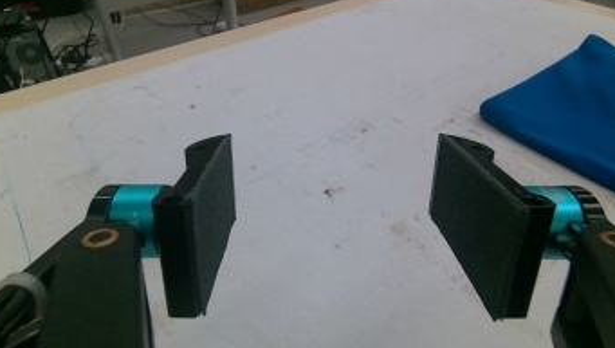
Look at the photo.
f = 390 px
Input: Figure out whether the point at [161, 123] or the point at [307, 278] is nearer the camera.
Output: the point at [307, 278]
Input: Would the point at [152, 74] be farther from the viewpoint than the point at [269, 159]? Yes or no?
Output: yes
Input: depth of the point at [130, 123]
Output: 32.3 centimeters
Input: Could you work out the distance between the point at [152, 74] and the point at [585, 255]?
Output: 39.3 centimeters
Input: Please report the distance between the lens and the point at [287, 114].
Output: 33.2 centimeters
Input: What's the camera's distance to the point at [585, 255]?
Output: 6.8 centimeters
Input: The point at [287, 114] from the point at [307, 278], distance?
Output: 16.0 centimeters
